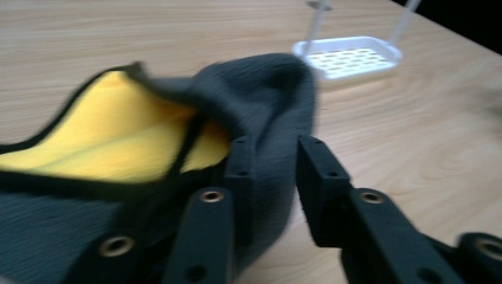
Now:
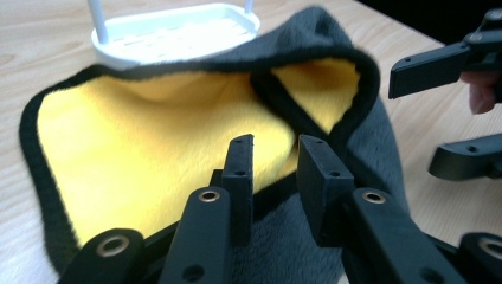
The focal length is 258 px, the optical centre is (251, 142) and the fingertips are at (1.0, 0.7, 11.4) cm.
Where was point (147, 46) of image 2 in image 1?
[320, 62]
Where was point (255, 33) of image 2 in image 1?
[394, 62]
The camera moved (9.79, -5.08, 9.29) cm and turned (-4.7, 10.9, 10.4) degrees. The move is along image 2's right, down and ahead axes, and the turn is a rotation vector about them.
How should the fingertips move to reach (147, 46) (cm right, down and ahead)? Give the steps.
In image 1: (320, 62)
Lens distortion: small
Without the rotation = (320, 62) rotated by (4.7, -10.9, -10.4) degrees = (254, 34)
Shift in x = 254 - 147 = 107 px
Pixels from centre = 254 - 251 = 3 px
Depth = (focal length · move right - pixels from centre · move ahead) / shift = (258 · 9.79 - 3 · 9.29) / 107 = (2525.82 - 27.87) / 107 = 2497.95 / 107 = 23.3 cm
Right of the camera = (x - centre x) · depth / focal length = (147 - 251) · 23.3 / 258 = -9.4 cm
Down from the camera = (y - centre y) · depth / focal length = (46 - 142) · 23.3 / 258 = -8.7 cm
From the fingertips = (right, down, depth) - fingertips = (-9.4, -8.7, 23.3) - (1.0, 0.7, 11.4) = (-10.4, -9.4, 11.9) cm
Between the fingers? no
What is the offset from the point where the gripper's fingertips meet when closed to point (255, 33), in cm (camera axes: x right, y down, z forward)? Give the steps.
In image 1: (394, 62)
Lens distortion: small
Without the rotation = (394, 62) rotated by (4.7, -10.9, -10.4) degrees = (322, 26)
Shift in x = 322 - 255 = 67 px
Pixels from centre = 322 - 251 = 71 px
Depth = (focal length · move right - pixels from centre · move ahead) / shift = (258 · 9.79 - 71 · 9.29) / 67 = (2525.82 - 659.59) / 67 = 1866.23 / 67 = 27.9 cm
Right of the camera = (x - centre x) · depth / focal length = (255 - 251) · 27.9 / 258 = 0.4 cm
Down from the camera = (y - centre y) · depth / focal length = (33 - 142) · 27.9 / 258 = -11.8 cm
From the fingertips = (right, down, depth) - fingertips = (0.4, -11.8, 27.9) - (1.0, 0.7, 11.4) = (-0.6, -12.5, 16.5) cm
Between the fingers? no
